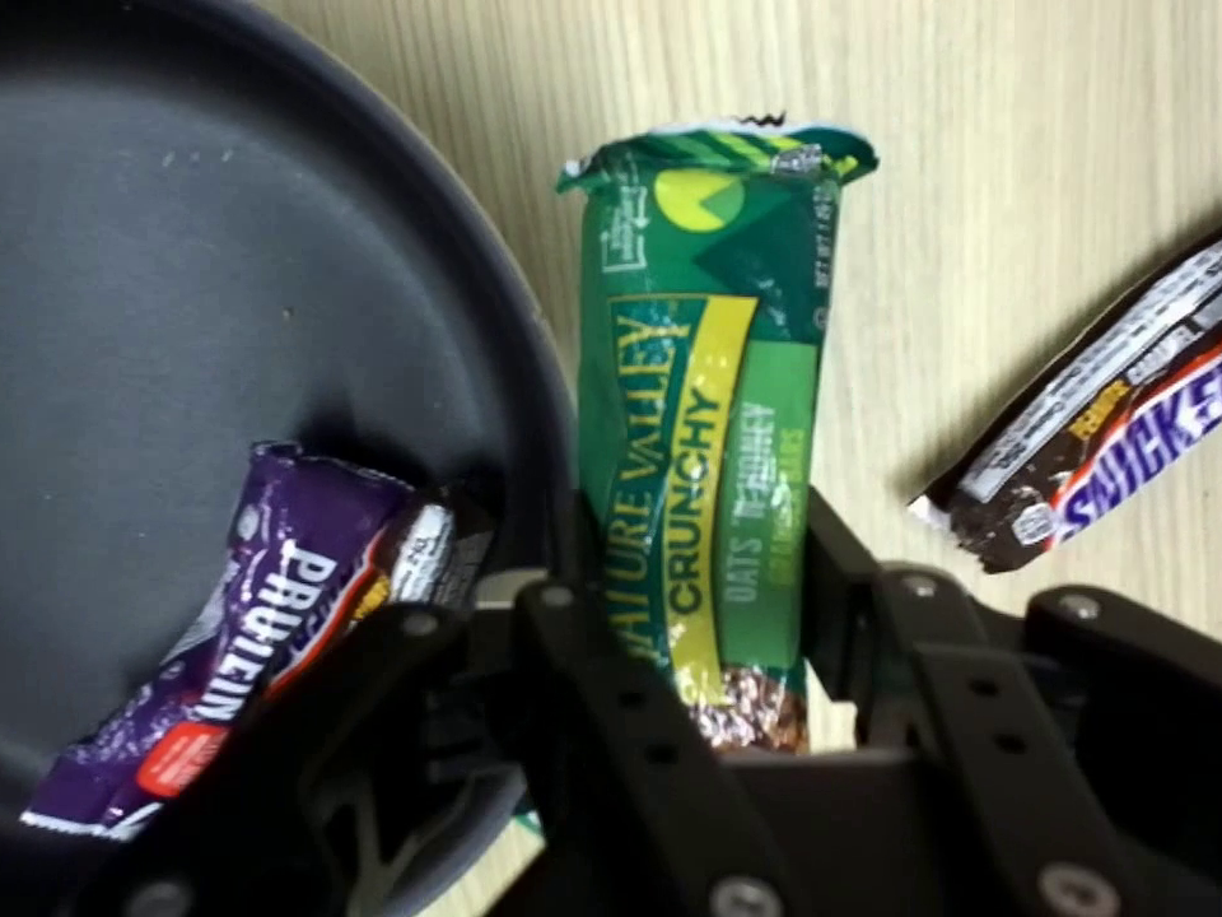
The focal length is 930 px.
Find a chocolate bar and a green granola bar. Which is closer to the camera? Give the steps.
Chocolate bar: pixel (1156, 382), depth: about 24.7 cm
Green granola bar: pixel (709, 419), depth: about 14.5 cm
Comparison: 14.5 < 24.7
Answer: green granola bar
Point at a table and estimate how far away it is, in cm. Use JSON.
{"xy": [1027, 126], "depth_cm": 24.9}
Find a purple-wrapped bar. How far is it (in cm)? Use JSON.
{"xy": [316, 522], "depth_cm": 25.6}
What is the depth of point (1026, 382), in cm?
26.8
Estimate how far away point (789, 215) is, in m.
0.140
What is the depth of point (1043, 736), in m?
0.087
